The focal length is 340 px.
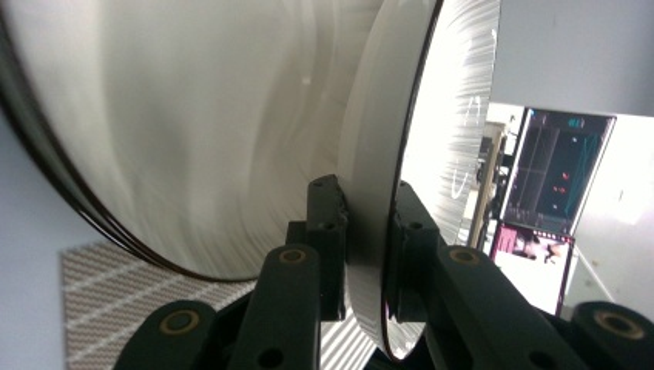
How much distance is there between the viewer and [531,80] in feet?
6.301

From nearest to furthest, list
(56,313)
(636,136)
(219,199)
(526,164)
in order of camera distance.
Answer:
(56,313) → (219,199) → (526,164) → (636,136)

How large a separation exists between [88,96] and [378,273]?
91mm

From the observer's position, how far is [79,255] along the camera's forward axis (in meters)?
0.104

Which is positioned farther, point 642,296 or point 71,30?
point 642,296

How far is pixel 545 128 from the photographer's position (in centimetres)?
171.6

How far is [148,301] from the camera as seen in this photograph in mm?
130

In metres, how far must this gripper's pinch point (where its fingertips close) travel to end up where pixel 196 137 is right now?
0.060

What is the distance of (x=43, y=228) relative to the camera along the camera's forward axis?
9.3 centimetres

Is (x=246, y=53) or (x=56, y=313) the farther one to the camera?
(x=246, y=53)

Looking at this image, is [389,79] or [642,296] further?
[642,296]

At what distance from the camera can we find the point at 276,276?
0.065 metres

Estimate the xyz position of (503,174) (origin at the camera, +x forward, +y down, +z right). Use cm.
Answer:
(177.5, -4.8, 94.4)

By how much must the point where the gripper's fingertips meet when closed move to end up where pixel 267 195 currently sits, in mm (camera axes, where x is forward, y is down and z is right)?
(44, -1, -36)

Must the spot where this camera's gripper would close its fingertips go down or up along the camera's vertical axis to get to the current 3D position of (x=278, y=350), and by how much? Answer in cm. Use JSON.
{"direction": "down", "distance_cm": 1.8}

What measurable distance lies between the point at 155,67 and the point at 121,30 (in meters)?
0.013

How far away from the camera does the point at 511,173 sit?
1.755 meters

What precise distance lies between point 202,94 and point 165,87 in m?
0.015

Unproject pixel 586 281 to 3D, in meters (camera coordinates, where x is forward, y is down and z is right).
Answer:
(3.360, 0.985, 2.637)

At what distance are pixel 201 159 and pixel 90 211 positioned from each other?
0.125 feet

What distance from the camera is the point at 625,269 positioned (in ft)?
9.962

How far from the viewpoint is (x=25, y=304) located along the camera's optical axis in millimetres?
94

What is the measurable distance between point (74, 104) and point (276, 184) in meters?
0.088

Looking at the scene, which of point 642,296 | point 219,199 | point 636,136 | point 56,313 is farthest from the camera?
point 642,296

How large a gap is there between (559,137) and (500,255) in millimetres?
663

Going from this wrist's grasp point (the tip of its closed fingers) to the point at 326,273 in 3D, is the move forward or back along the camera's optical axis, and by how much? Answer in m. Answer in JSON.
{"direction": "back", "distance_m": 0.033}

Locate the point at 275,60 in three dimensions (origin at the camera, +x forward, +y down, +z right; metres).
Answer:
(0.149, -0.055, -0.023)
